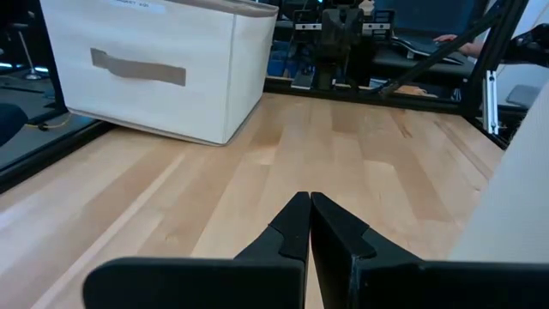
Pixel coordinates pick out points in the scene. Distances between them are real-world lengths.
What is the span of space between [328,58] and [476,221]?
56.7 centimetres

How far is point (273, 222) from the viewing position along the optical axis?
3.01 inches

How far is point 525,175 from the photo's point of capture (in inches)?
6.02

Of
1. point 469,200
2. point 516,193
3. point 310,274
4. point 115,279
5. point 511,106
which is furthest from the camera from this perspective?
point 511,106

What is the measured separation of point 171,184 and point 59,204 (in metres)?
0.123

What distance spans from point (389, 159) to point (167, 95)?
1.229 feet

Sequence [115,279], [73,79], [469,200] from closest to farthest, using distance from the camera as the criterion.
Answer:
1. [115,279]
2. [469,200]
3. [73,79]

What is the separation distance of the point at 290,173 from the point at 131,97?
0.923 ft

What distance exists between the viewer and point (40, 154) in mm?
366

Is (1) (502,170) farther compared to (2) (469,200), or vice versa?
(2) (469,200)

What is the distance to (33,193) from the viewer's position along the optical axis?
326 mm

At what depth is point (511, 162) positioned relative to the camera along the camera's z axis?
159mm

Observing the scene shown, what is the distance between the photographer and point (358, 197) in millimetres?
368

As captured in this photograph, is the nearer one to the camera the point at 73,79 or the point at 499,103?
the point at 73,79

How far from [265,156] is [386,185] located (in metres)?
0.186

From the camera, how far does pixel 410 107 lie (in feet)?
2.360

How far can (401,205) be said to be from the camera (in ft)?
1.181

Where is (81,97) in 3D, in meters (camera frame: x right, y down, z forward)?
(-0.323, -0.100, 0.456)

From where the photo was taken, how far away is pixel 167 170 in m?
0.390

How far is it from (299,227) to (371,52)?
104.7 centimetres

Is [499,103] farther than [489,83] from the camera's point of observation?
Yes

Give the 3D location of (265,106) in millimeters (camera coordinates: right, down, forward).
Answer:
(-26, -119, 642)

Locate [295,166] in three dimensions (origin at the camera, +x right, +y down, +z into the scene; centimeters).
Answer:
(2.8, 1.4, 42.3)
